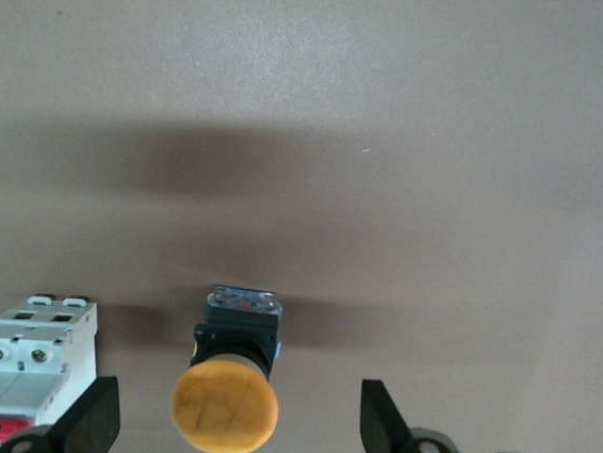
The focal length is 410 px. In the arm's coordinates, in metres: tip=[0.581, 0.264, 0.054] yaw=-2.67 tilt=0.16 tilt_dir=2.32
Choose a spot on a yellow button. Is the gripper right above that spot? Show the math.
Yellow button: at (224, 404)
Spot straight below the gripper: (244, 390)
Error right in the image ≈ -0.007 m
Error up in the image ≈ 0.008 m, ignoring height (the point only appears below the landing spot because of the viewpoint)
Image right, in the arm's axes = (cos(yaw), sin(yaw)) = (cos(-2.67), sin(-2.67)) = (-0.891, -0.454)
Image up, in the arm's axes = (-sin(yaw), cos(yaw)) = (0.454, -0.891)
Move = error right · image right + error up · image up = -0.007 · (-0.891, -0.454) + 0.008 · (0.454, -0.891) = (0.010, -0.004) m
New position = tip + move = (0.581, 0.264) + (0.010, -0.004) = (0.591, 0.260) m
Length of the move = √(0.010² + (-0.004)²) = 0.011 m
Lined up (within 0.02 m)? 0.011 < 0.02, so yes
